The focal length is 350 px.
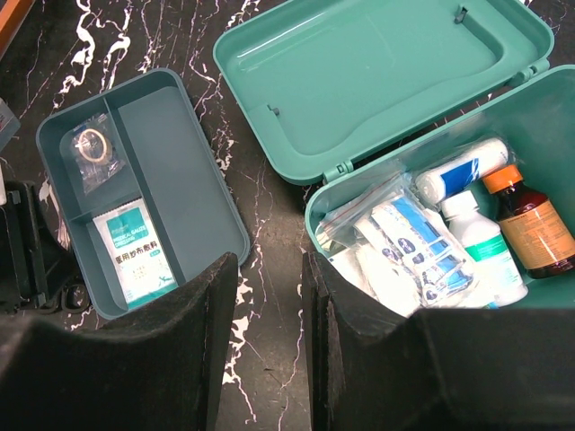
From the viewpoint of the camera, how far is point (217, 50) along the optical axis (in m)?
0.285

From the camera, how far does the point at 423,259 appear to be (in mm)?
266

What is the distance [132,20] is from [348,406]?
0.452 meters

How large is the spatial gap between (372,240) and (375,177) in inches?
1.95

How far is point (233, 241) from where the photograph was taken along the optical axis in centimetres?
34.8

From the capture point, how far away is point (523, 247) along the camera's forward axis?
0.299 meters

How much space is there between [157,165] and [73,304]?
0.533 ft

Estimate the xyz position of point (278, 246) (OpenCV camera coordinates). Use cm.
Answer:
(-1.0, 2.7, 34.7)

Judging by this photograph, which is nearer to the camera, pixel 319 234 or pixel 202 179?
pixel 319 234

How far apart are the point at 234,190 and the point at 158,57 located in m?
0.174

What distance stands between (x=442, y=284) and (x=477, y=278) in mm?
36

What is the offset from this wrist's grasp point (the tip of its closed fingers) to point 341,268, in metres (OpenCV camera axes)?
(0.053, 0.025, 0.144)

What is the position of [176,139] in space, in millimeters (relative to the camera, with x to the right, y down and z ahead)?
(-116, -82, 365)

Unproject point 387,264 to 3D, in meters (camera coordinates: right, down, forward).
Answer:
(0.078, 0.036, 0.279)

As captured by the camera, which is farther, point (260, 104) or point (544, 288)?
point (544, 288)

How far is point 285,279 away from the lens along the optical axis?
34.2 cm

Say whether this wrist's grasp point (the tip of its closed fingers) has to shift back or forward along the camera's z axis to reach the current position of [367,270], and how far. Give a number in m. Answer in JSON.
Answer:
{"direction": "forward", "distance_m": 0.130}

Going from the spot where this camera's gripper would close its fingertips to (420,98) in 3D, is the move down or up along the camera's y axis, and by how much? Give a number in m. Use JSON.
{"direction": "up", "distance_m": 0.103}

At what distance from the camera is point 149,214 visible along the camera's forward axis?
1.136ft

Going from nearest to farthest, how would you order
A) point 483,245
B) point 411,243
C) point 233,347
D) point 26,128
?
point 411,243
point 483,245
point 233,347
point 26,128

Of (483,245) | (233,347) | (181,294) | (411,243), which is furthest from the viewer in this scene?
(233,347)

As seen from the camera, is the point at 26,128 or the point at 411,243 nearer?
the point at 411,243

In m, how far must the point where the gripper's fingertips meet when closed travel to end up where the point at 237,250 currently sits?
0.202

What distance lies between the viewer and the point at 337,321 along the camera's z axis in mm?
73

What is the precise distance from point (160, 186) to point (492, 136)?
320mm

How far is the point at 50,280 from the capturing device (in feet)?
0.991

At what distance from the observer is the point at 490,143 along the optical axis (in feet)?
1.016
